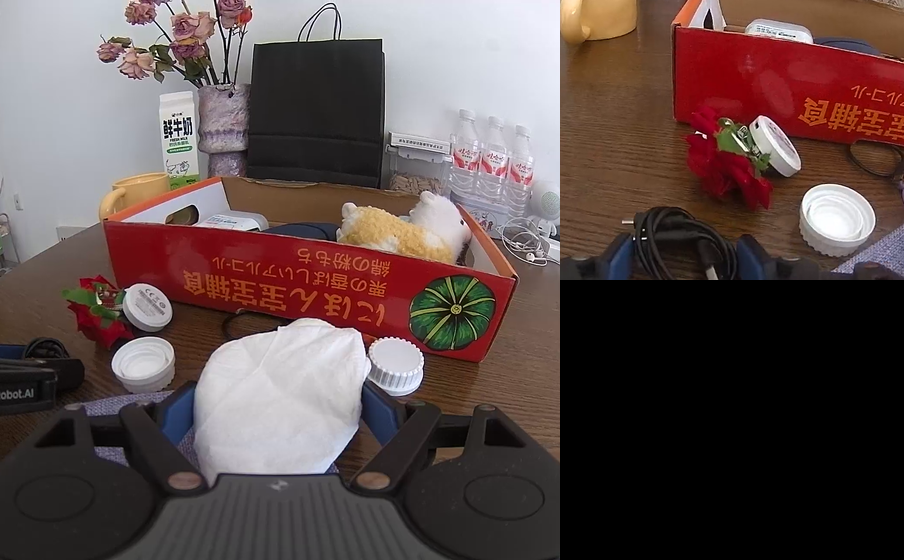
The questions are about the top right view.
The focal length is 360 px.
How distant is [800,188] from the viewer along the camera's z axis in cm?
21.4

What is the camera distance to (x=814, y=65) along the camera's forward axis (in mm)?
215

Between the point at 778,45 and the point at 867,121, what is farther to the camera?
the point at 867,121

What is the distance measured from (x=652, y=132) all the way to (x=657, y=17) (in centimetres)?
28.0

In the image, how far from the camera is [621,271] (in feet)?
0.376

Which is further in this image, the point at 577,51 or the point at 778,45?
the point at 577,51

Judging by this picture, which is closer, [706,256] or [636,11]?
[706,256]

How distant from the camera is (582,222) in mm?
175

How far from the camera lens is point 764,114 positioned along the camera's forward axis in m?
0.241

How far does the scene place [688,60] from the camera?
0.725 feet

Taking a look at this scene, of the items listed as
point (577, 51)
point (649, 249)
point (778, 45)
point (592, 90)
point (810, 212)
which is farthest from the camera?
point (577, 51)

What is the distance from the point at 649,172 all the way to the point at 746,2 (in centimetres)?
28.2

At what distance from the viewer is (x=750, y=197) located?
185mm

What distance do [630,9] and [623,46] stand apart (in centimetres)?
5.7

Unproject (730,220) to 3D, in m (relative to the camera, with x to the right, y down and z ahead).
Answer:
(0.000, 0.043, 0.189)

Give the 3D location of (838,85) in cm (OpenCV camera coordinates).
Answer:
(7.0, -3.5, 22.3)

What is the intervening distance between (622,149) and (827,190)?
133 mm

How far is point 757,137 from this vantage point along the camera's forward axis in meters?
0.203

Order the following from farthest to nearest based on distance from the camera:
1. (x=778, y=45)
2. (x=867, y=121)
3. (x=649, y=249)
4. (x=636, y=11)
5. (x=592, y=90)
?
(x=636, y=11) > (x=592, y=90) > (x=867, y=121) > (x=778, y=45) > (x=649, y=249)

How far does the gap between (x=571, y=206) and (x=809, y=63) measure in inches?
6.51

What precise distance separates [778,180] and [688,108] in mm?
79

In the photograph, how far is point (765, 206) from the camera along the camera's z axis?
18.0 cm

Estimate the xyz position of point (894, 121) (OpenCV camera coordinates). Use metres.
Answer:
(0.116, -0.014, 0.235)
